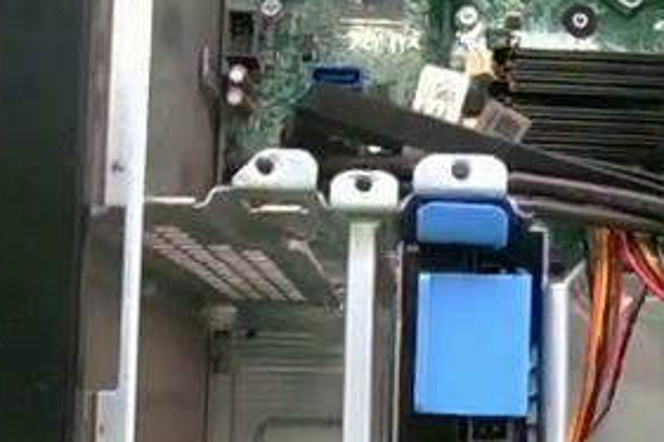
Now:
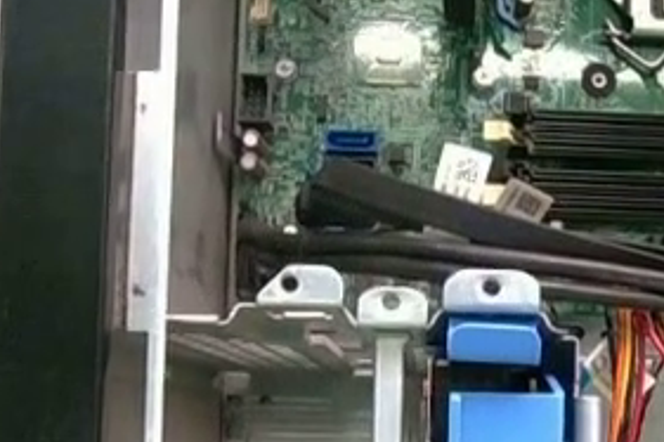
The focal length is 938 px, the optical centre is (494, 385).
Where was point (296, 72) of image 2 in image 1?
[282, 11]
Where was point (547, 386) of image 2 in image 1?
[515, 272]
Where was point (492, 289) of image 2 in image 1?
[461, 173]
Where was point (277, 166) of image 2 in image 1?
[264, 104]
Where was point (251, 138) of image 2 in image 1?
[238, 74]
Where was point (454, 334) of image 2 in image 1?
[423, 214]
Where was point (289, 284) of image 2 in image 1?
[264, 167]
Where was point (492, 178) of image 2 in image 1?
[472, 108]
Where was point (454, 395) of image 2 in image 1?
[423, 276]
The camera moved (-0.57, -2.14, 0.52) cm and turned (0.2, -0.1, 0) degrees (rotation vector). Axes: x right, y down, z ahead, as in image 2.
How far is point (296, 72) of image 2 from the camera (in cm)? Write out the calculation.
In image 1: (282, 11)
Lens distortion: small
With the camera's turn undone = (282, 11) rotated by (-0.2, 0.1, 0) degrees = (284, 15)
Parallax in y = 15 − 72 = -57 px
Pixels from centre = 15 − 385 = -370 px
Depth = (focal length × move down − pixels from centre × move ahead) / parallax = (938 × (-2.14) − (-370) × 0.52) / (-57) = (-2007.32 − (-192.4)) / (-57) = -1814.92 / (-57) = 31.8 cm
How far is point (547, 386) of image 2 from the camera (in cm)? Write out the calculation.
In image 1: (515, 272)
Lens distortion: small
With the camera's turn undone = (515, 272) rotated by (-0.2, 0.1, 0) degrees = (517, 275)
Parallax in y = 275 − 386 = -111 px
Pixels from centre = 275 − 385 = -110 px
Depth = (focal length × move down − pixels from centre × move ahead) / parallax = (938 × (-2.14) − (-110) × 0.52) / (-111) = (-2007.32 − (-57.2)) / (-111) = -1950.12 / (-111) = 17.6 cm
